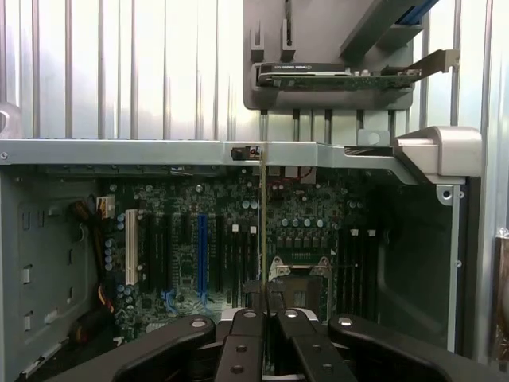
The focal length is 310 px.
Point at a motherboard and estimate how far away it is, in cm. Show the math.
Position in the image: (183, 240)
Edge pixels: (104, 259), (375, 230)
Size in pixels = sqrt((375 - 104)**2 + (259 - 230)**2) = 273 px
Physical size ~ 31.3 cm
Depth = focal length * physical size / size in pixels = 310 * 31.3 / 273 = 35.5 cm
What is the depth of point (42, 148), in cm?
21.3
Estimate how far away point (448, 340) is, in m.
0.228
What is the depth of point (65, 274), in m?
0.300
